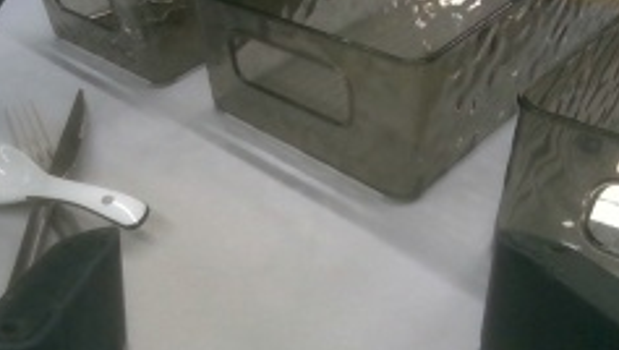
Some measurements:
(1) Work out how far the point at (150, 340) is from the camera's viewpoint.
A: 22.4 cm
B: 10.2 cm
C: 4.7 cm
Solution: A
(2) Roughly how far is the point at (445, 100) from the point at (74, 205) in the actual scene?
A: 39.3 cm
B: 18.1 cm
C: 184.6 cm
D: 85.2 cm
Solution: B
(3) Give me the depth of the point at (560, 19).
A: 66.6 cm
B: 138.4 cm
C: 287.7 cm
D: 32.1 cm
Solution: D
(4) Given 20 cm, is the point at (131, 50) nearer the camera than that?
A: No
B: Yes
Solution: A
